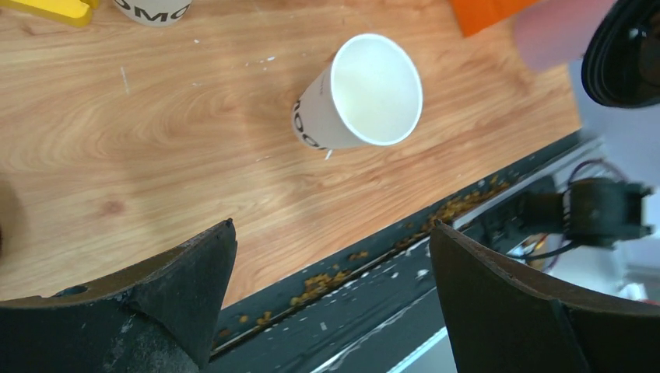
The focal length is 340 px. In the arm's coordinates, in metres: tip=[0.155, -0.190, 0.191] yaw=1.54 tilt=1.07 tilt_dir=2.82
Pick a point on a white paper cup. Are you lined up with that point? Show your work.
White paper cup: at (358, 106)
Where the gripper would land, going straight down: (239, 226)
Gap right in the image: about 0.080 m
Gap up in the image: about 0.105 m
Image right, in the arm's axes = (cos(yaw), sin(yaw)) = (cos(1.54), sin(1.54)) = (0.031, 1.000)
Image up, in the arm's axes = (-sin(yaw), cos(yaw)) = (-1.000, 0.031)
Move = gap right * image right + gap up * image up = 0.080 * (0.031, 1.000) + 0.105 * (-1.000, 0.031) = (-0.103, 0.083) m
Goal = tip + move = (0.155, -0.190) + (-0.103, 0.083) = (0.052, -0.107) m
Distance to move = sqrt((-0.103)^2 + 0.083^2) = 0.132 m
Lined up (within 0.02 m)? 0.132 >= 0.02, so no
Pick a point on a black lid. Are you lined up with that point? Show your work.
Black lid: at (622, 56)
Where the gripper would land, going straight down: (239, 226)
Gap right in the image: about 0.141 m
Gap up in the image: about 0.092 m
Image right, in the arm's axes = (cos(yaw), sin(yaw)) = (cos(1.54), sin(1.54)) = (0.031, 1.000)
Image up, in the arm's axes = (-sin(yaw), cos(yaw)) = (-1.000, 0.031)
Move = gap right * image right + gap up * image up = 0.141 * (0.031, 1.000) + 0.092 * (-1.000, 0.031) = (-0.088, 0.144) m
Goal = tip + move = (0.155, -0.190) + (-0.088, 0.144) = (0.067, -0.046) m
Distance to move = sqrt((-0.088)^2 + 0.144^2) = 0.169 m
Lined up (within 0.02 m)? 0.169 >= 0.02, so no
